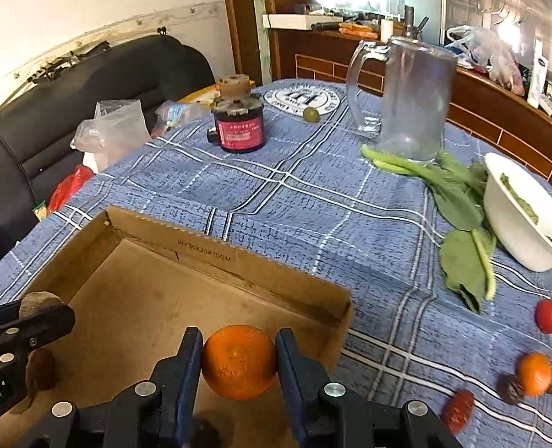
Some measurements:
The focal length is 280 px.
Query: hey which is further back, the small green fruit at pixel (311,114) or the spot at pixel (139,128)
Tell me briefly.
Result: The spot at pixel (139,128), I'd say.
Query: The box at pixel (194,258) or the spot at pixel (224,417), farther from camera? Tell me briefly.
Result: the box at pixel (194,258)
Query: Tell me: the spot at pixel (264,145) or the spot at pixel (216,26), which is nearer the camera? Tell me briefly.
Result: the spot at pixel (264,145)
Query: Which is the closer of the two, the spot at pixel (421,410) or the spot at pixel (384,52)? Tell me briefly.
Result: The spot at pixel (421,410), by the look of it.
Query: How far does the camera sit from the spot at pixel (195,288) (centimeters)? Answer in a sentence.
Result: That's 19.1 centimeters.
